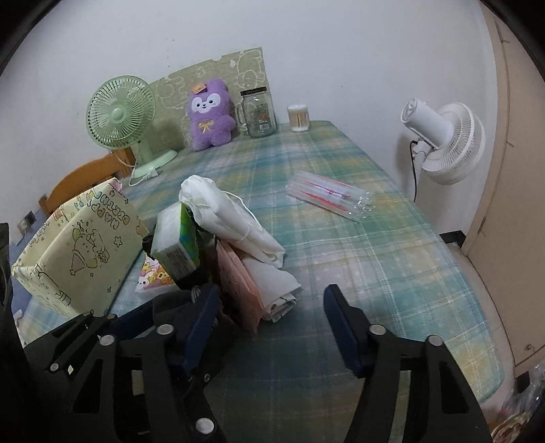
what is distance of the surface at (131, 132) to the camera roughly 42 centimeters
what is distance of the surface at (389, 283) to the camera roughly 14 centimeters
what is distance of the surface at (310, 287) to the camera roughly 16 centimeters
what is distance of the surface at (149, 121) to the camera roughly 45 centimeters
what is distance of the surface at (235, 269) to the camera roughly 14 centimeters
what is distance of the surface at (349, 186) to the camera roughly 21 centimeters
